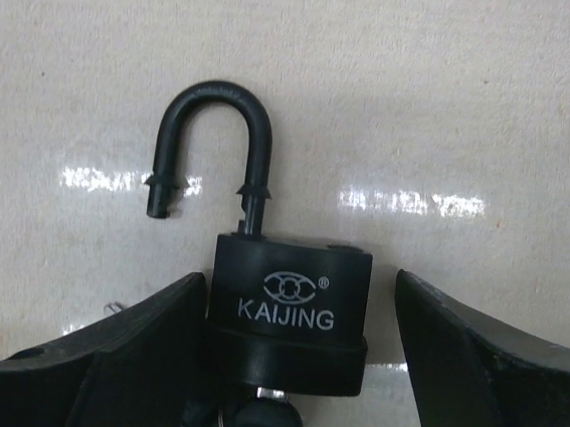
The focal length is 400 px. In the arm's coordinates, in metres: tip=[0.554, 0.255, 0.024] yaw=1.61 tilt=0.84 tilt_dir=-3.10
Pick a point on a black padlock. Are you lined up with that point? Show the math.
Black padlock: pixel (285, 327)
Spot straight below the gripper: (298, 280)
Gap right in the picture ≈ -0.004 m
Gap up in the picture ≈ -0.011 m
Picture right, in the arm's axes = (cos(yaw), sin(yaw)) = (cos(1.61), sin(1.61)) = (-0.039, 0.999)
Picture up, in the arm's axes = (-sin(yaw), cos(yaw)) = (-0.999, -0.039)
Move = gap right * picture right + gap up * picture up = -0.004 * (-0.039, 0.999) + (-0.011) * (-0.999, -0.039) = (0.011, -0.004) m
Goal = tip + move = (0.554, 0.255) + (0.011, -0.004) = (0.565, 0.251) m
Distance to move = sqrt(0.011^2 + (-0.004)^2) = 0.012 m
Lined up (within 0.02 m)? 0.012 < 0.02, so yes
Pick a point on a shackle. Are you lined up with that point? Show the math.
Shackle: pixel (204, 93)
Spot straight below the gripper: (298, 280)
Gap right in the picture ≈ -0.032 m
Gap up in the picture ≈ 0.067 m
Picture right, in the arm's axes = (cos(yaw), sin(yaw)) = (cos(1.61), sin(1.61)) = (-0.039, 0.999)
Picture up, in the arm's axes = (-sin(yaw), cos(yaw)) = (-0.999, -0.039)
Move = gap right * picture right + gap up * picture up = -0.032 * (-0.039, 0.999) + 0.067 * (-0.999, -0.039) = (-0.066, -0.035) m
Goal = tip + move = (0.554, 0.255) + (-0.066, -0.035) = (0.488, 0.220) m
Distance to move = sqrt((-0.066)^2 + (-0.035)^2) = 0.075 m
Lined up (within 0.02 m)? 0.075 >= 0.02, so no
